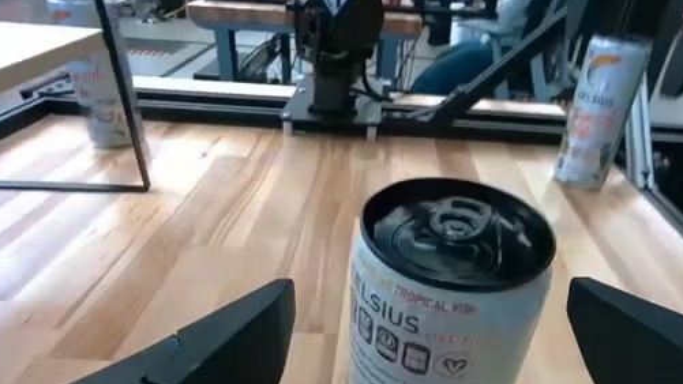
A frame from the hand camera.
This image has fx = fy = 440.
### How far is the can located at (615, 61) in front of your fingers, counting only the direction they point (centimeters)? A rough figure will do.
35cm

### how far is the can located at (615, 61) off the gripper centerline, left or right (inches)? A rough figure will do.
Right by 8in

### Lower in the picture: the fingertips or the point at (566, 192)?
The fingertips

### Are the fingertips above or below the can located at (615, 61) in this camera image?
Below

